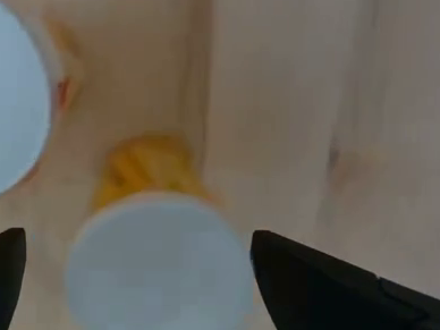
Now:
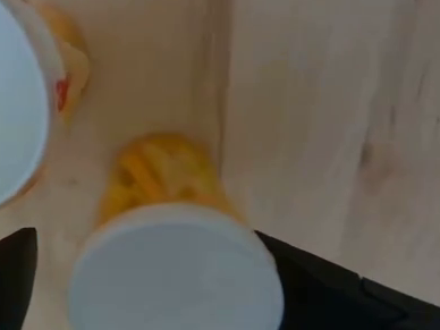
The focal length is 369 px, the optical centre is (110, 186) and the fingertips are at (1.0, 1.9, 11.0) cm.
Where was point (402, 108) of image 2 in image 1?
[364, 113]
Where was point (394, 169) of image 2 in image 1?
[359, 169]
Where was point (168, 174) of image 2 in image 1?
[155, 171]
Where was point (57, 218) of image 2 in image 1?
[50, 214]
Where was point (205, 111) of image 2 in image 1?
[190, 115]
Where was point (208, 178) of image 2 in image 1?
[191, 176]
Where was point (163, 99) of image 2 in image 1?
[152, 103]
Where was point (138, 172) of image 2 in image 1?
[128, 171]
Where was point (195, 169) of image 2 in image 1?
[180, 167]
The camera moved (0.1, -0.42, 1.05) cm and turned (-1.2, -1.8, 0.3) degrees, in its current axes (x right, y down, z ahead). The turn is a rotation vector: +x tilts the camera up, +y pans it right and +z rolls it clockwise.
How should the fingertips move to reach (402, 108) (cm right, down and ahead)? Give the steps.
Same point in image 1: (364, 113)
Lens distortion: small
Corrected for the turn = (364, 113) rotated by (1.2, 1.8, -0.3) degrees = (382, 102)
Disparity in x = 382 − 402 = -20 px
Pixels from centre = 382 − 110 = 272 px
Depth = (focal length × move right − pixels from centre × move ahead) / disparity = (369 × 0.1 − 272 × 1.05) / (-20) = (36.9 − 285.6) / (-20) = -248.7 / (-20) = 12.4 cm
Right of the camera = (x − centre x) × depth / focal length = (402 − 110) × 12.4 / 369 = 9.8 cm
Down from the camera = (y − centre y) × depth / focal length = (108 − 186) × 12.4 / 369 = -2.6 cm
Offset = (right, down, depth) − fingertips = (9.8, -2.6, 12.4) − (1.0, 1.9, 11.0) = (8.8, -4.5, 1.4) cm
Is that point where the fingertips would close? no
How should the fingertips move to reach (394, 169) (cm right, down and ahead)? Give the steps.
Same point in image 1: (359, 169)
Lens distortion: small
Corrected for the turn = (359, 169) rotated by (1.2, 1.8, -0.3) degrees = (376, 159)
Disparity in x = 376 − 394 = -18 px
Pixels from centre = 376 − 110 = 266 px
Depth = (focal length × move right − pixels from centre × move ahead) / disparity = (369 × 0.1 − 266 × 1.05) / (-18) = (36.9 − 279.3) / (-18) = -242.4 / (-18) = 13.5 cm
Right of the camera = (x − centre x) × depth / focal length = (394 − 110) × 13.5 / 369 = 10.4 cm
Down from the camera = (y − centre y) × depth / focal length = (169 − 186) × 13.5 / 369 = -0.6 cm
Offset = (right, down, depth) − fingertips = (10.4, -0.6, 13.5) − (1.0, 1.9, 11.0) = (9.4, -2.5, 2.5) cm
Is that point where the fingertips would close? no
